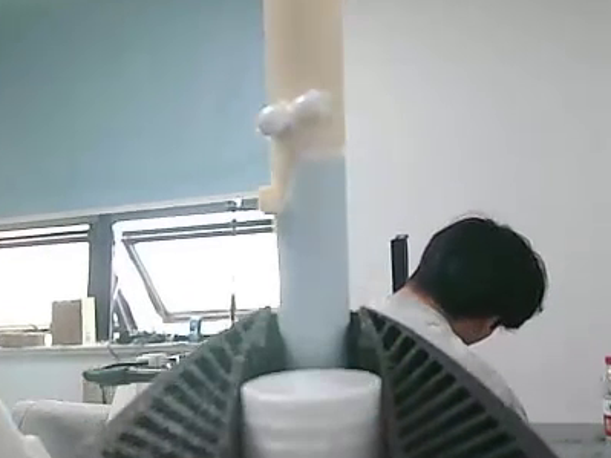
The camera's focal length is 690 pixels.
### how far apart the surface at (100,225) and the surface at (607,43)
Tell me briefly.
The real-world distance between the surface at (100,225) and the surface at (607,43) is approximately 1.68 m.

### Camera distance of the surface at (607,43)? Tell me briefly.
In this image, the depth of the surface at (607,43) is roughly 1.71 m.

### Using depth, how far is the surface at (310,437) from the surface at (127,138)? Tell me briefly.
The 3D distance between the surface at (310,437) and the surface at (127,138) comes to 2.36 m.

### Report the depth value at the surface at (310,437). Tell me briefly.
Looking through the camera, the surface at (310,437) is about 0.10 m away.

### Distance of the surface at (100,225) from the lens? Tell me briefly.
Seen from the camera, the surface at (100,225) lies at a depth of 2.41 m.

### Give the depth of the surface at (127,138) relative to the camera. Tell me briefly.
The range from the camera to the surface at (127,138) is 2.36 m.

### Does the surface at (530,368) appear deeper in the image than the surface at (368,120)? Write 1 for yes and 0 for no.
0

